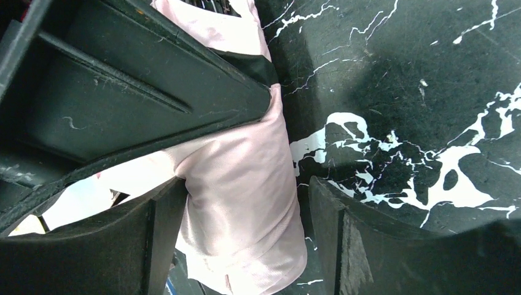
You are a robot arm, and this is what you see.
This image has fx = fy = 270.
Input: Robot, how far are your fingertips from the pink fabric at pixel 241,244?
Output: approx. 1.3 inches
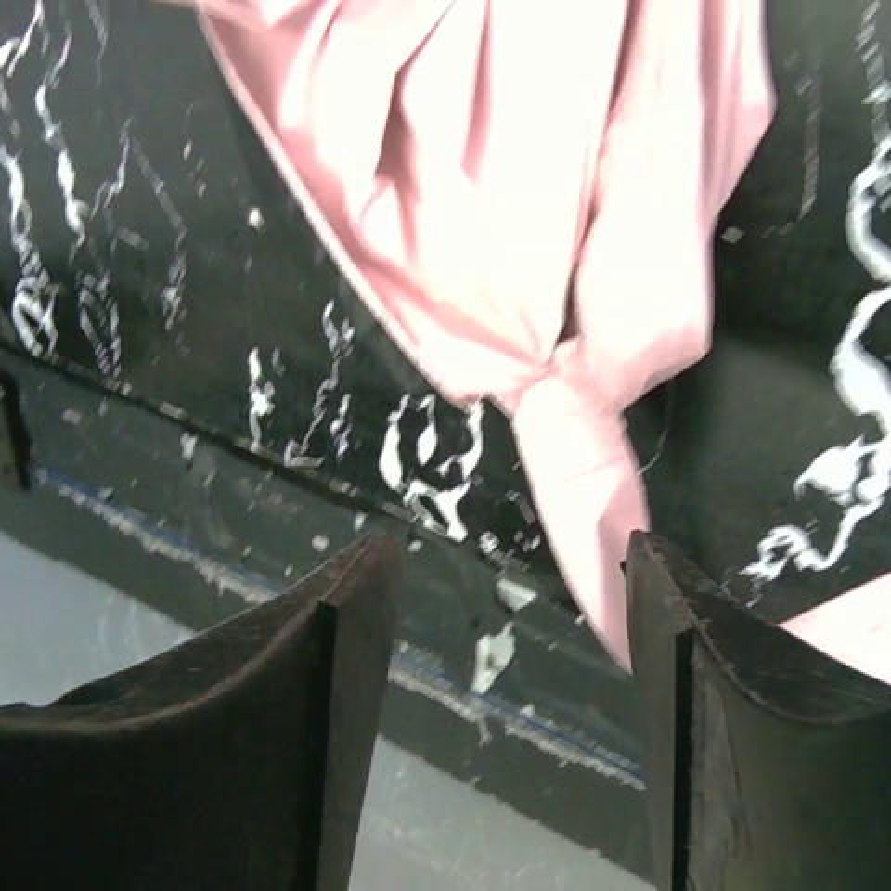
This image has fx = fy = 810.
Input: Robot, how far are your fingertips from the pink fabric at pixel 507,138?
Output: approx. 3.7 inches
